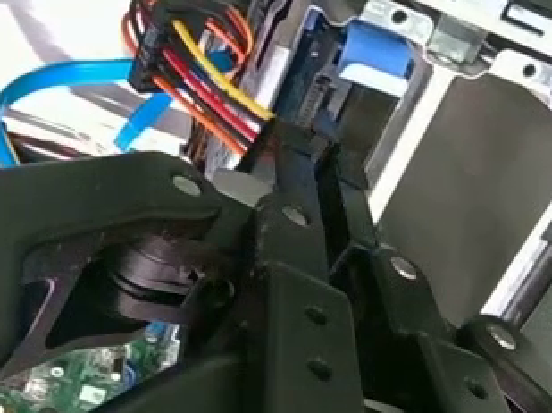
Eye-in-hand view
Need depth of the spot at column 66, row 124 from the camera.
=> 33.5 centimetres
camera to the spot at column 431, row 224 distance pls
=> 29.0 centimetres
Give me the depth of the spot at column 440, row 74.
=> 17.6 centimetres
